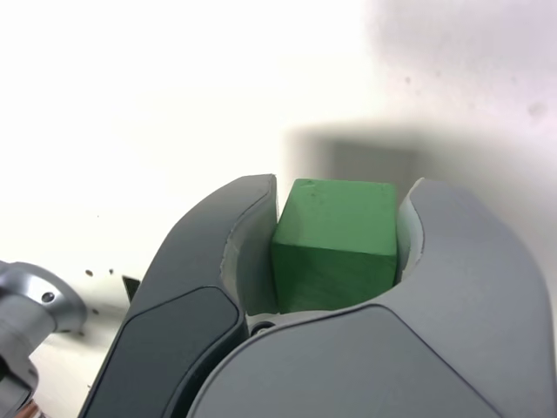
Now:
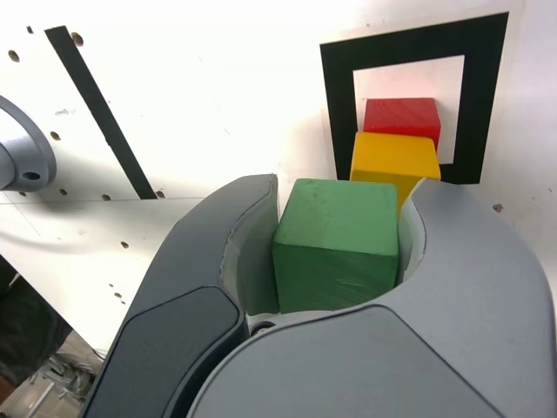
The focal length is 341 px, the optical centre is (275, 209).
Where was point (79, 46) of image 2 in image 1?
hidden
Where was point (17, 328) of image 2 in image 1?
out of view
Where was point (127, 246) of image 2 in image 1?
hidden
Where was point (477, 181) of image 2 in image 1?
out of view
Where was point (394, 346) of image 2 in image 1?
on the gripper
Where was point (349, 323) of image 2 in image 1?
on the gripper
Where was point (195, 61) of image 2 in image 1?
hidden
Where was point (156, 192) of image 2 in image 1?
hidden
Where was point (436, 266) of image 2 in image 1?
on the gripper
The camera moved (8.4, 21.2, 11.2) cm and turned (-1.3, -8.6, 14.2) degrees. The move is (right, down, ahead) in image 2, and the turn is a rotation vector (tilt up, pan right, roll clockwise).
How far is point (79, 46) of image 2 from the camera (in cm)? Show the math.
In image 1: hidden, so can't triangulate
Depth by eye: about 23.9 cm
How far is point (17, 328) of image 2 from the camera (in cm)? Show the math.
In image 1: out of view, so can't triangulate
Depth by eye: about 74.4 cm
